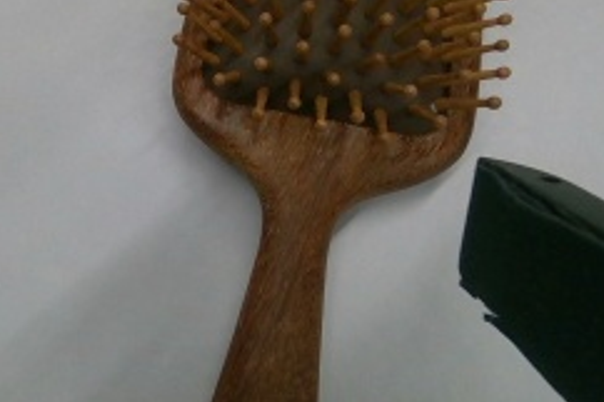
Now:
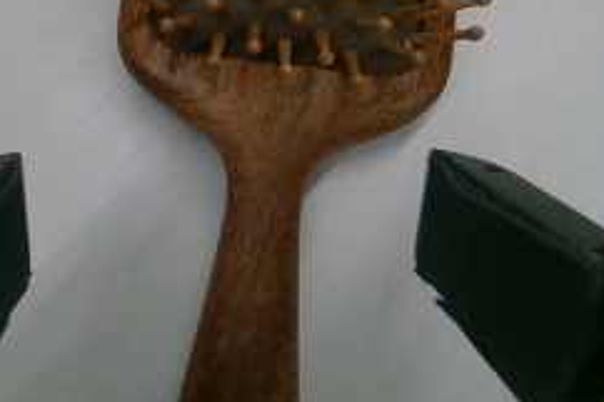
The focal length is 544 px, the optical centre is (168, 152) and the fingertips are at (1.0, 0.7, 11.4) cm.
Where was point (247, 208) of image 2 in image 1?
[279, 245]
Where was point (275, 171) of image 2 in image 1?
[307, 213]
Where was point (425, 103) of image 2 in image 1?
[447, 161]
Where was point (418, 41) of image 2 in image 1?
[442, 106]
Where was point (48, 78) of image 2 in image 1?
[106, 116]
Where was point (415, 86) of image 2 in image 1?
[438, 145]
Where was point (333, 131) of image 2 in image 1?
[361, 181]
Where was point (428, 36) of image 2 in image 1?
[451, 102]
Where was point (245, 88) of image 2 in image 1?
[284, 138]
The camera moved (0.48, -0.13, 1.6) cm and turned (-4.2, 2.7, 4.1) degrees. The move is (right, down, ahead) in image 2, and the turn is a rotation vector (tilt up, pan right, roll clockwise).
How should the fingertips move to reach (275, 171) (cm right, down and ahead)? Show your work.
In image 1: (307, 213)
Lens distortion: small
Corrected for the turn = (307, 213) rotated by (4.2, -2.7, -4.1) degrees = (282, 163)
Parallax in y = 163 - 171 = -8 px, too small to triangulate
Estimated depth ~ 12.1 cm
Right of the camera = (x - centre x) * depth / focal length = (275 - 168) * 12.1 / 544 = 2.4 cm
Down from the camera = (y - centre y) * depth / focal length = (171 - 152) * 12.1 / 544 = 0.4 cm
From the fingertips = (right, down, depth) - fingertips = (2.4, 0.4, 12.1) - (1.0, 0.7, 11.4) = (1.4, -0.3, 0.7) cm
Would the fingertips close on that exact spot? maybe
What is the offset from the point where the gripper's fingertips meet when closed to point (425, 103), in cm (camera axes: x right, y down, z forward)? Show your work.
In image 1: (447, 161)
Lens distortion: small
Corrected for the turn = (447, 161) rotated by (4.2, -2.7, -4.1) degrees = (415, 103)
Parallax in x = 415 - 425 = -10 px
Pixels from centre = 415 - 168 = 247 px
Depth = (focal length * move right - pixels from centre * move ahead) / parallax = (544 * 0.48 - 247 * 1.6) / (-10) = (261.12 - 395.2) / (-10) = -134.08 / (-10) = 13.4 cm
Right of the camera = (x - centre x) * depth / focal length = (425 - 168) * 13.4 / 544 = 6.3 cm
Down from the camera = (y - centre y) * depth / focal length = (103 - 152) * 13.4 / 544 = -1.2 cm
From the fingertips = (right, down, depth) - fingertips = (6.3, -1.2, 13.4) - (1.0, 0.7, 11.4) = (5.3, -1.9, 2.0) cm
Would the fingertips close on that exact spot? no
